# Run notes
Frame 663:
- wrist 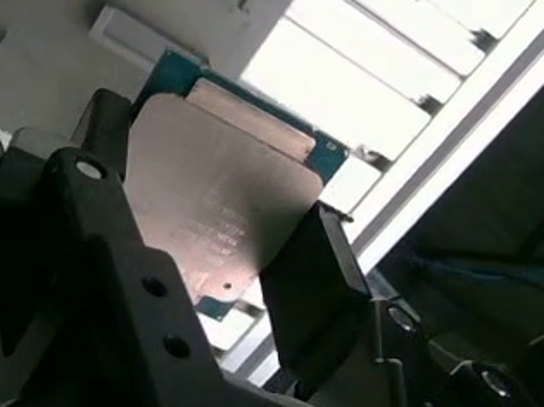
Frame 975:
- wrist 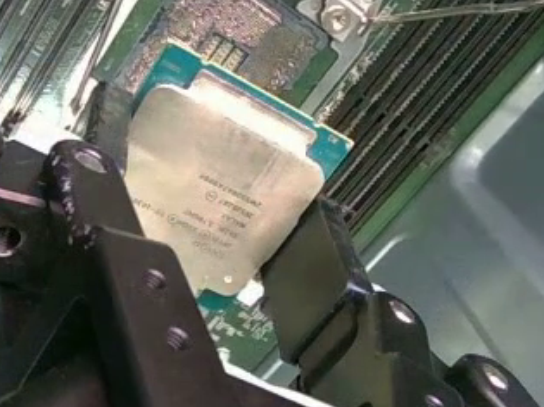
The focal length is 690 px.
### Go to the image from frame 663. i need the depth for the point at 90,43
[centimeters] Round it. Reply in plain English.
It's 32 centimeters away.

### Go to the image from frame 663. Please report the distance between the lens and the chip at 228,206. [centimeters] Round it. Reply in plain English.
Somewhere near 14 centimeters.

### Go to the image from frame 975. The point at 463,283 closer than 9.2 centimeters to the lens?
No.

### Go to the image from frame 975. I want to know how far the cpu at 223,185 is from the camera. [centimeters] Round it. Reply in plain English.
Close to 14 centimeters.

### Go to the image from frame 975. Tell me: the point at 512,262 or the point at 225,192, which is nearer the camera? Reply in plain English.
The point at 225,192 is closer.

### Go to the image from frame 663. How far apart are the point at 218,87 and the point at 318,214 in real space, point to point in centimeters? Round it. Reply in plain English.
roughly 3 centimeters

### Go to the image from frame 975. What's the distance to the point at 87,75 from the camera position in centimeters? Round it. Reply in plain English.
Somewhere near 23 centimeters.

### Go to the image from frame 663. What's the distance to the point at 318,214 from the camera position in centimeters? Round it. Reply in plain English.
Approximately 15 centimeters.

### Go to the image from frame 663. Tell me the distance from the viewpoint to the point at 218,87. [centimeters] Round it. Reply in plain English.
Its depth is about 13 centimeters.

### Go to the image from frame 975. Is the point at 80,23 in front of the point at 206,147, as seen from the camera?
No.

